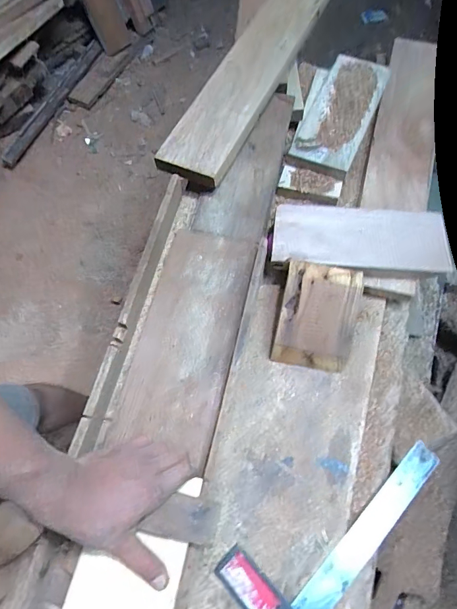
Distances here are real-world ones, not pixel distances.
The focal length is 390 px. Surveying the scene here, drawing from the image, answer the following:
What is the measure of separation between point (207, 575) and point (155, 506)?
0.155 metres

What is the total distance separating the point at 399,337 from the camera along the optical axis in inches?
24.32

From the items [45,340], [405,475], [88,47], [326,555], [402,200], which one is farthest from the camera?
[88,47]

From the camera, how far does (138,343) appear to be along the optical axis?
1.751 ft

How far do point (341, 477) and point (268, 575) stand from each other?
5.82 inches

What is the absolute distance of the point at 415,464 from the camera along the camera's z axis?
534 mm

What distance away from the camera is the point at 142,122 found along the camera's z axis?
1.589 meters

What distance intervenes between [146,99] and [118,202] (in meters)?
0.521

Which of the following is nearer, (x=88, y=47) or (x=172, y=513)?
(x=172, y=513)

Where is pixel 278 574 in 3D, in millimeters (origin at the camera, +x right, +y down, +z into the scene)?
(60, 323, 470)

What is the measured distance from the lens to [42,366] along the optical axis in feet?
3.976

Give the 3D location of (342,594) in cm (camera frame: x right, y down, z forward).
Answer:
(13.5, 34.2, 46.3)

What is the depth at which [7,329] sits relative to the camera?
1.262m

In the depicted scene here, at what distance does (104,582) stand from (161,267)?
39.1 cm

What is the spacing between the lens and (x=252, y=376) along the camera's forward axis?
22.41 inches

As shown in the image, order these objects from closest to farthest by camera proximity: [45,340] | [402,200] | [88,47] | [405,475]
[405,475] < [402,200] < [45,340] < [88,47]

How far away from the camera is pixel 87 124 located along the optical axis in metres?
1.665

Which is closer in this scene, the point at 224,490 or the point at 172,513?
the point at 172,513

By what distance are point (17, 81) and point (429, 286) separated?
1525 millimetres

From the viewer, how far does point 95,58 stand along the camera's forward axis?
1.792 meters

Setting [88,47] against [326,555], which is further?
[88,47]

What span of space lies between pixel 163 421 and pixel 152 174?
1199 mm

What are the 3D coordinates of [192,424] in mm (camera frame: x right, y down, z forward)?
(-43, 147, 478)
